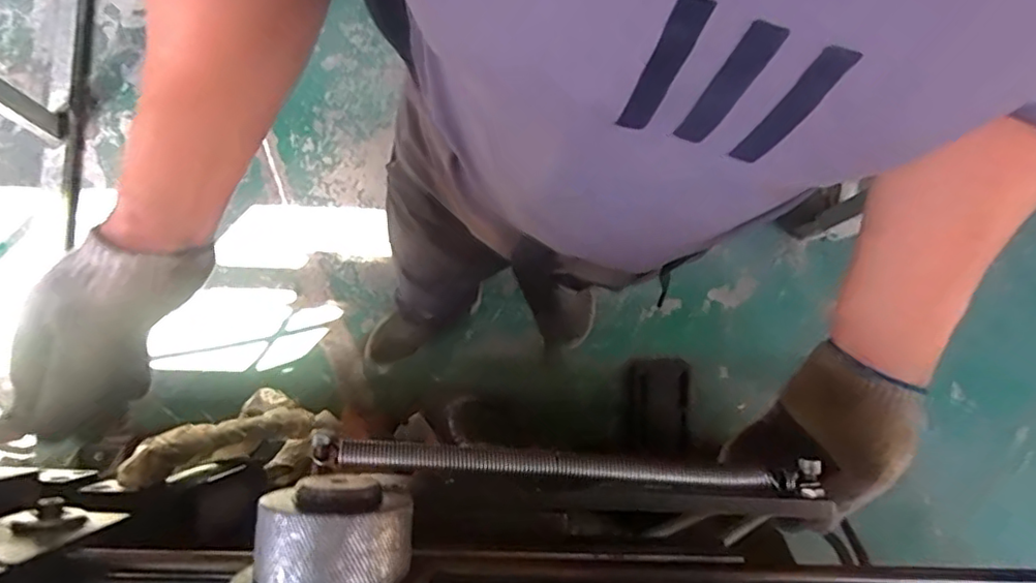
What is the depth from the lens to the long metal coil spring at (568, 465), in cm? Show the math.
Edges: (311, 452), (818, 477)
Actual size across the view: about 29.6 cm
Size in pixels = sqrt((818 - 311)^2 + (477 - 452)^2) = 508 px
Focal length: about 620 px
Depth = focal length * actual size / size in pixels = 620 * 29.6 / 508 = 36.1 cm
